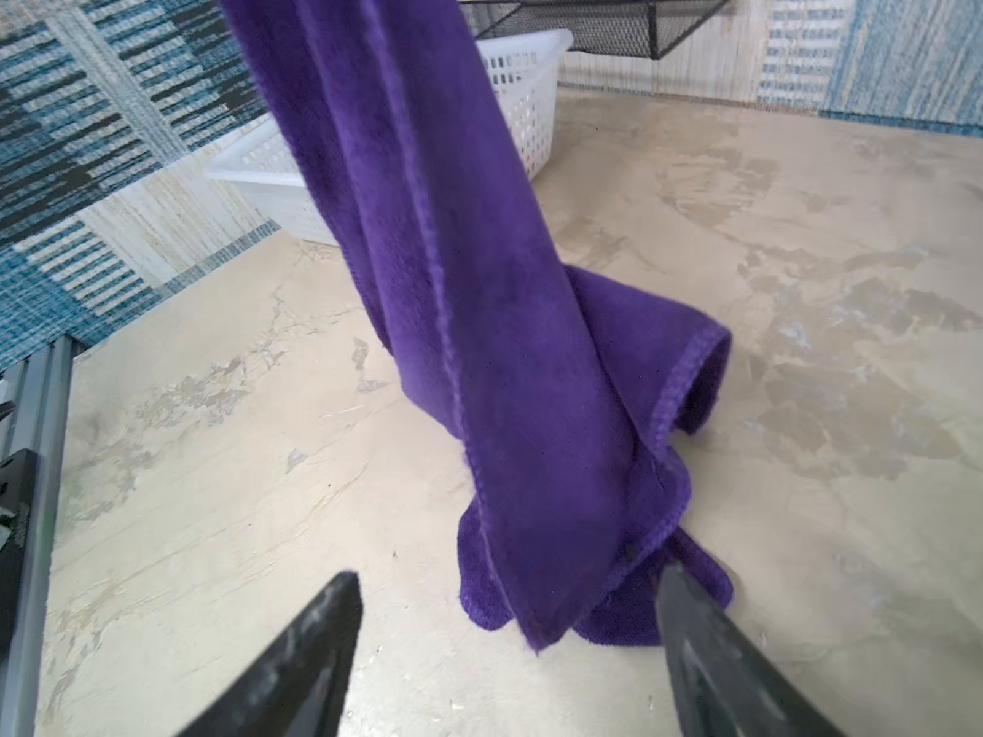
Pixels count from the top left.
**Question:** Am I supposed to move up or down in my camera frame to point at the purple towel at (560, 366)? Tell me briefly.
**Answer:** In the picture, up.

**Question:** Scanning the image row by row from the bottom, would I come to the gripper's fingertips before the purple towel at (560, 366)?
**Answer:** Yes.

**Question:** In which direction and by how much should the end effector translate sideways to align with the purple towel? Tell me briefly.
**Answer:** Maybe 1.7 cm right.

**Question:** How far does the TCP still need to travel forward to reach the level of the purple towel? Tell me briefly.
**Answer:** 5.1 cm.

